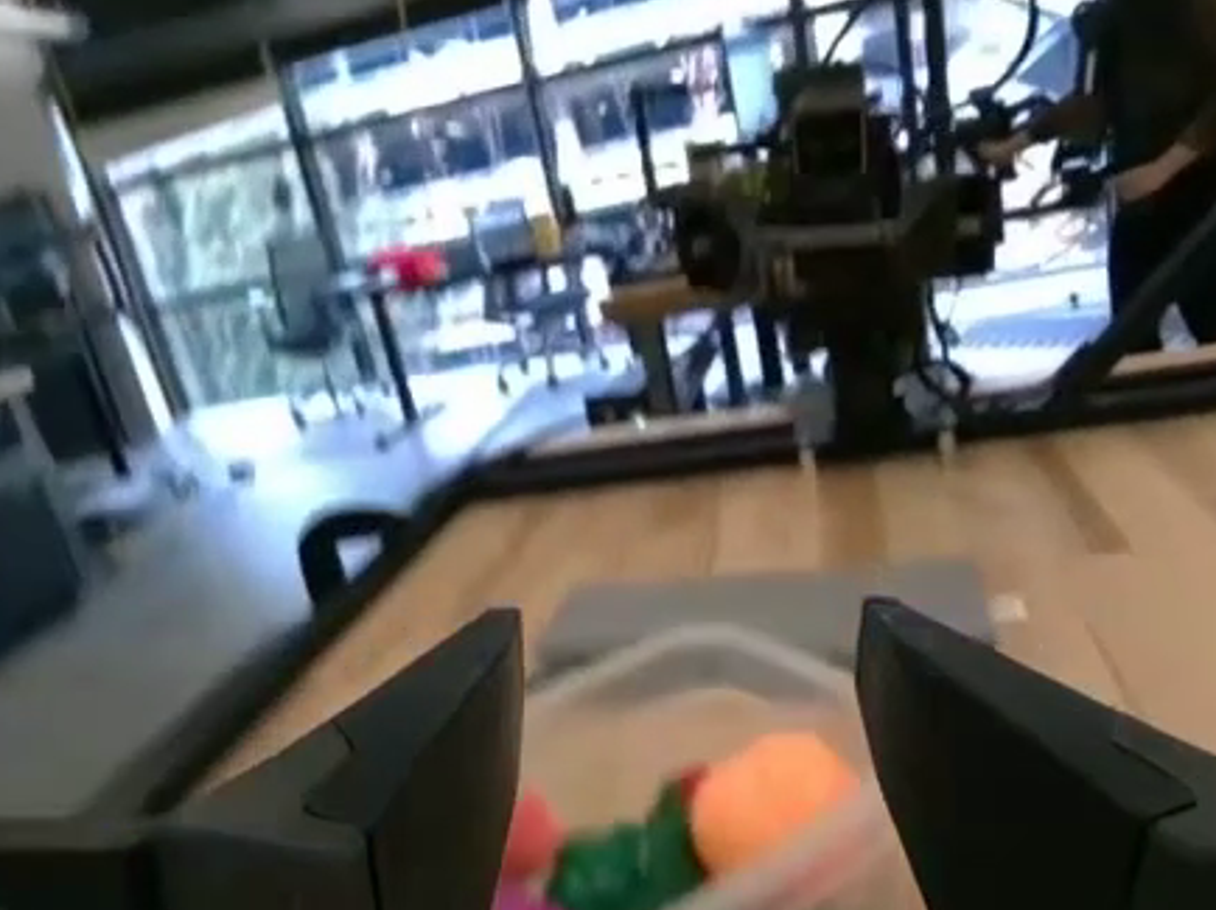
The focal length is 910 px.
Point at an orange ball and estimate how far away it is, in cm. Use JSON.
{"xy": [788, 779], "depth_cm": 28.0}
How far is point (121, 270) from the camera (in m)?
4.468
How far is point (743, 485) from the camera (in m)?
0.745
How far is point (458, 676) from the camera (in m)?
0.084
